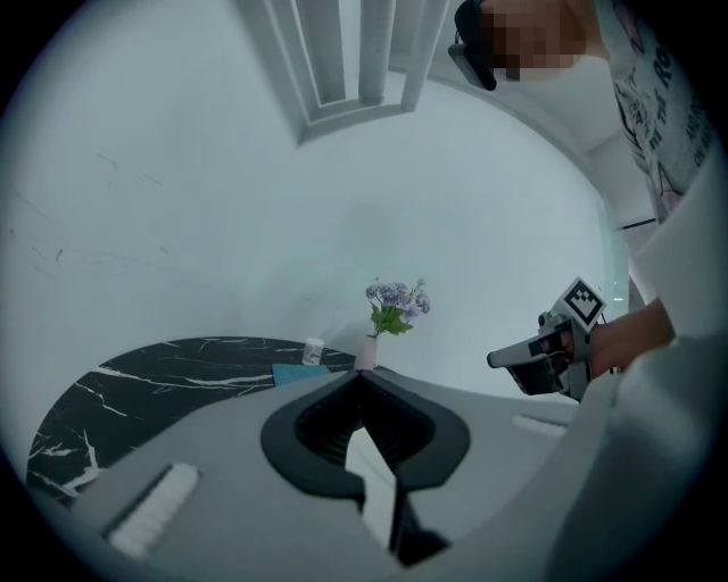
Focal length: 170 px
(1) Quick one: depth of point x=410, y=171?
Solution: 68.0 centimeters
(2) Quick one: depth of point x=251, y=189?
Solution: 52.1 centimeters
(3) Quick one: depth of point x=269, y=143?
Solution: 50.6 centimeters
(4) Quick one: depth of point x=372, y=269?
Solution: 66.8 centimeters
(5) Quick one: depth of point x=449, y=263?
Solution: 65.7 centimeters
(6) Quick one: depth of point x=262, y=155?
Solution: 49.9 centimeters
